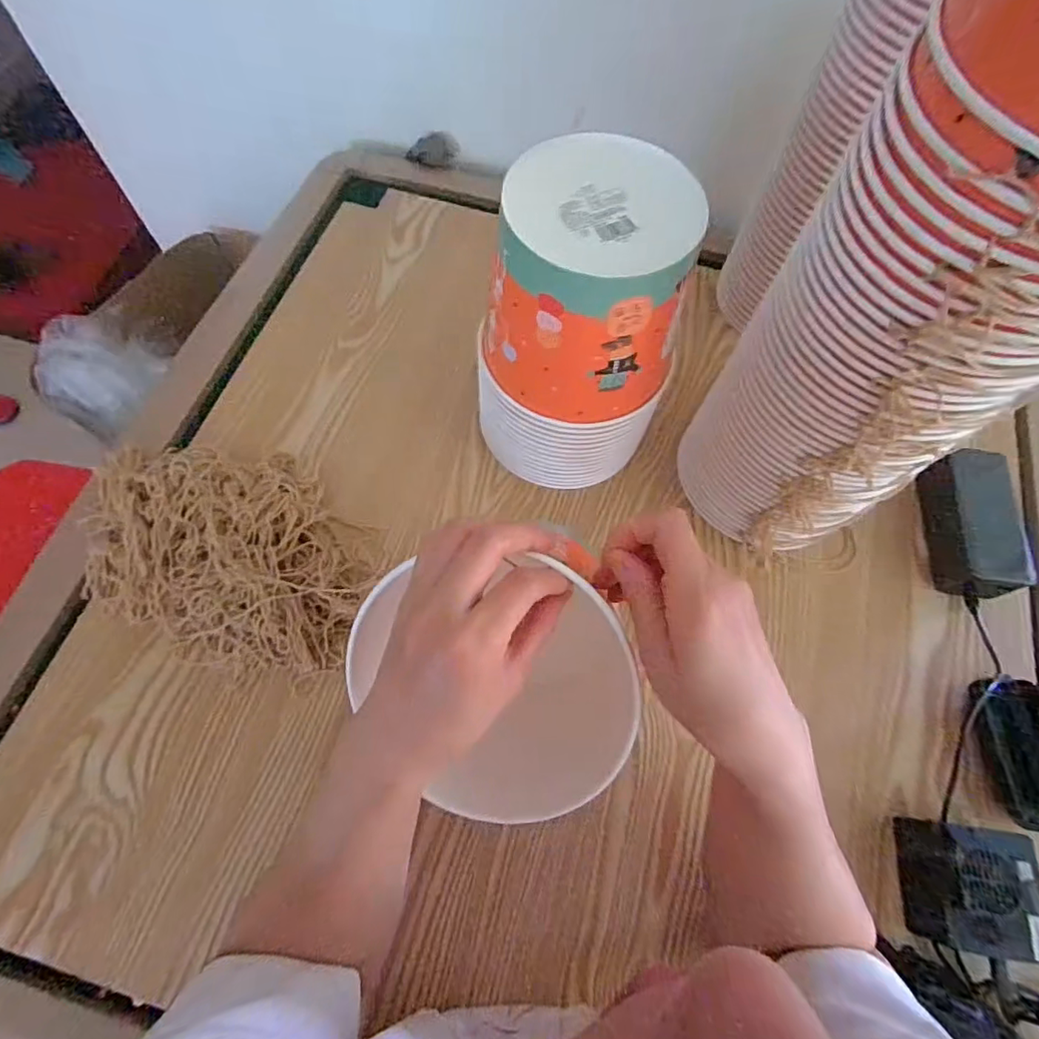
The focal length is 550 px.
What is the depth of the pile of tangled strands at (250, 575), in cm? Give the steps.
Edges: (86, 565), (380, 565)
True size ≈ 24.8 cm
Apparent size = 380 - 86 = 294 px
Distance from the camera = focal length * true size / apparent size = 550 * 24.8 / 294 = 46.4 cm
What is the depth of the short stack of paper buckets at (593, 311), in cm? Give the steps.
Edges: (624, 135), (533, 483)
True size ≈ 29.2 cm
Apparent size = sqrt((624 - 533)^2 + (483 - 135)^2) = 360 px
Distance from the camera = focal length * true size / apparent size = 550 * 29.2 / 360 = 44.6 cm
